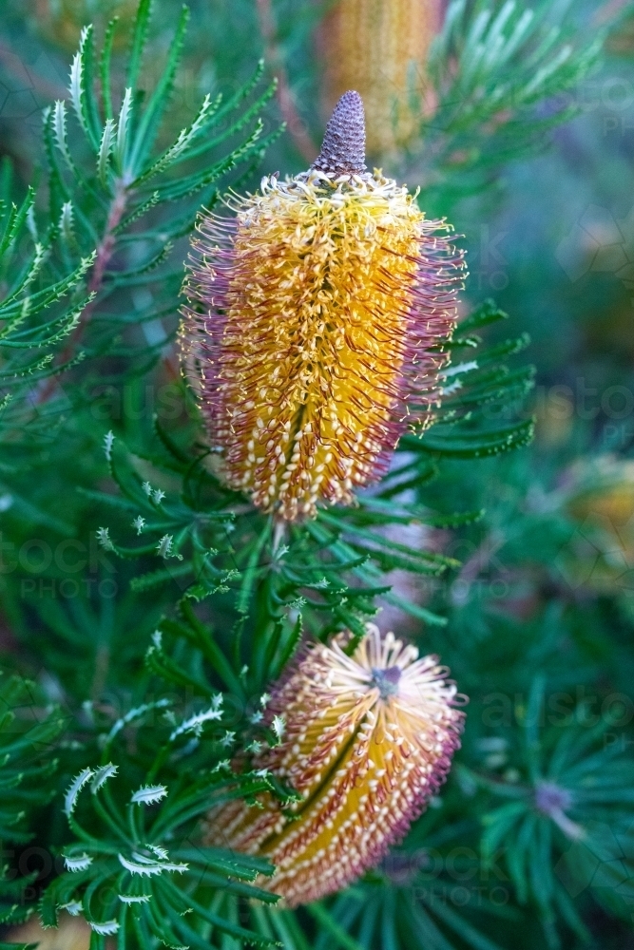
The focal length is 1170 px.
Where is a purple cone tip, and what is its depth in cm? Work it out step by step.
Position in the image: (344, 139)
Opposite edges: (336, 174), (354, 91)
Size in pixels = √((354 − 336)² + (174 − 91)²) = 85 px
Actual size ≈ 2.2 cm
Distance = focal length × actual size ÷ size in pixels = 1170 × 2.2 ÷ 85 = 30.3 cm
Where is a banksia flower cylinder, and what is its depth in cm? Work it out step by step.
Position in the image: (318, 324)
Opposite edges: (280, 518), (360, 100)
Size in pixels = √((360 − 280)² + (518 − 100)²) = 426 px
Actual size ≈ 11.3 cm
Distance = focal length × actual size ÷ size in pixels = 1170 × 11.3 ÷ 426 = 31.0 cm
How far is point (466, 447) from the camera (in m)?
0.35
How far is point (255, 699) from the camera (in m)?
0.34
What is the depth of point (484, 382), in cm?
35.8
